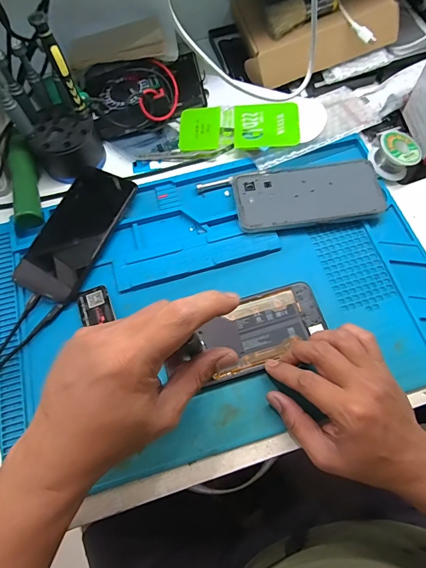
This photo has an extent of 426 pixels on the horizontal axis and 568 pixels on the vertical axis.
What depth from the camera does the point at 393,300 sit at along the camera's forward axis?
38.1 centimetres

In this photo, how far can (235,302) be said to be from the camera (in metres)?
0.246

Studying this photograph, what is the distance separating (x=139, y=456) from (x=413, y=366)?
283 mm

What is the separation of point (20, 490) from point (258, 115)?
46.6 cm

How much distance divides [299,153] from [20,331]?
1.253 ft

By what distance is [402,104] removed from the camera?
481 mm

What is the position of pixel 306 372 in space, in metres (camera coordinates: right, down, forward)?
(0.083, 0.079, 0.309)

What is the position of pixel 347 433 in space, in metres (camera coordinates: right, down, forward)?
(0.107, 0.119, 0.275)

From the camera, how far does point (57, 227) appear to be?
0.658 metres

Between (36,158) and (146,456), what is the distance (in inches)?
14.47

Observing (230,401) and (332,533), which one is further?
(332,533)

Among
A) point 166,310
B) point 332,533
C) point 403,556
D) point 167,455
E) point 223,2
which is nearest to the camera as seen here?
point 166,310

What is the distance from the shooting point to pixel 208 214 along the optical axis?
43.1cm

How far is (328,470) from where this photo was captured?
0.294m

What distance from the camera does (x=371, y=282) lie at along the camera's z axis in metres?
0.393

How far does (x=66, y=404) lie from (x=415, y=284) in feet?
1.187

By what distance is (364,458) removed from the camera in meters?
0.280

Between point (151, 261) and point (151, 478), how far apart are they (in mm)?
222

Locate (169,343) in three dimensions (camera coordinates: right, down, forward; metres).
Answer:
(-0.026, 0.037, 0.218)

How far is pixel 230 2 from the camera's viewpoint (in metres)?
0.536

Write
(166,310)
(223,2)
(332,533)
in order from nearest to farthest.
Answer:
1. (166,310)
2. (332,533)
3. (223,2)

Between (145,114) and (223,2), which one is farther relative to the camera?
(223,2)

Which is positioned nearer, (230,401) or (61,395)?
(61,395)
